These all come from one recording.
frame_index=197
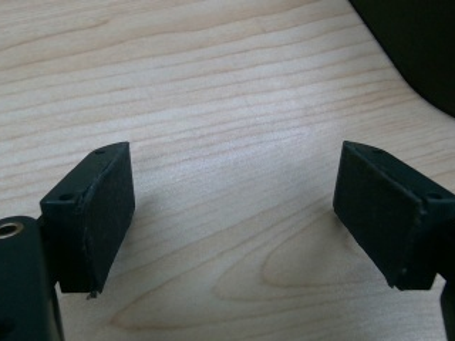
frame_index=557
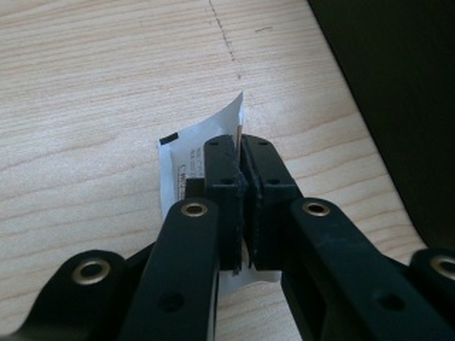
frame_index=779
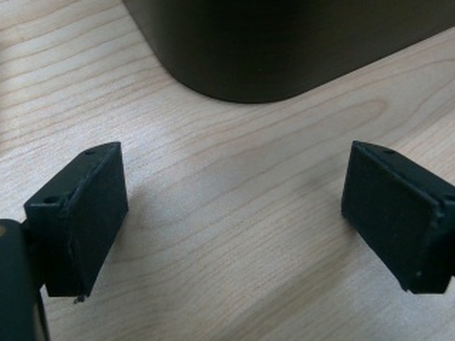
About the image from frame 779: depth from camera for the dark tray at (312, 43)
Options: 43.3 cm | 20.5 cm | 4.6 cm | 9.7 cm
9.7 cm
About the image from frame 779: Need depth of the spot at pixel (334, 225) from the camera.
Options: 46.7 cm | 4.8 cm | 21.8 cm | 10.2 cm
10.2 cm
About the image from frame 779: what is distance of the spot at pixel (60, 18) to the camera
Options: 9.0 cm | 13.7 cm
13.7 cm
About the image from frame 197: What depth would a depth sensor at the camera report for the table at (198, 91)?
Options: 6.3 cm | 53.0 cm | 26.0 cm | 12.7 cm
12.7 cm
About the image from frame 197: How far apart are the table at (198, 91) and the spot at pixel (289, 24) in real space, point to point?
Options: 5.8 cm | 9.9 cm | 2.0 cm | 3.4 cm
5.8 cm
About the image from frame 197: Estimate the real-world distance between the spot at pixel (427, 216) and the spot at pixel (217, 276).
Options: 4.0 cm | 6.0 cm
6.0 cm
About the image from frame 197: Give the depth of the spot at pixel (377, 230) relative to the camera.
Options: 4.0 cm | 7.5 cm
7.5 cm
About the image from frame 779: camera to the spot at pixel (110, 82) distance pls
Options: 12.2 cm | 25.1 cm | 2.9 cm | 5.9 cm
12.2 cm
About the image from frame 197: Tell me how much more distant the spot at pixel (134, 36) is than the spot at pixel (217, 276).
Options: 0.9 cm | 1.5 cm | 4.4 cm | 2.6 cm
4.4 cm
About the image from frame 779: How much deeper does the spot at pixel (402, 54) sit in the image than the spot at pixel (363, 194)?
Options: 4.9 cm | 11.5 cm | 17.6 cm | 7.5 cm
4.9 cm
